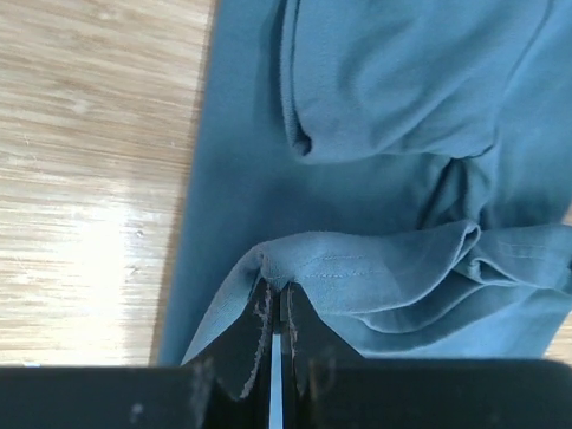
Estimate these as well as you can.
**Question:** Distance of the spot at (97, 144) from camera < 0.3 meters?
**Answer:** Yes

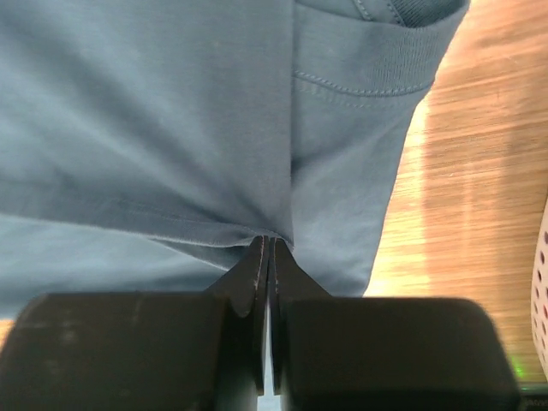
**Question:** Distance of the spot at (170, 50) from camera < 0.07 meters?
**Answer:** No

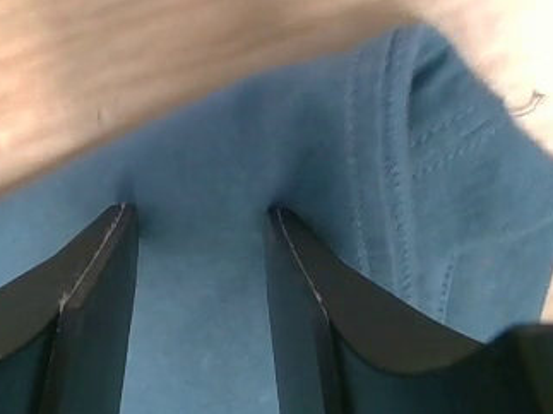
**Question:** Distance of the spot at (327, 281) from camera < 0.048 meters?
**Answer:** No

